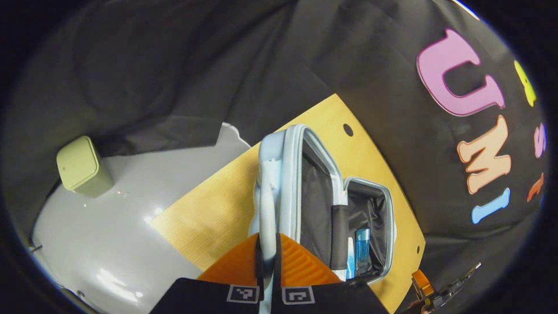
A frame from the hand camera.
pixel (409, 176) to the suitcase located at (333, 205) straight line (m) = 0.577
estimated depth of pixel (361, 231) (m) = 0.416
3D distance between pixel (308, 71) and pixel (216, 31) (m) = 0.420
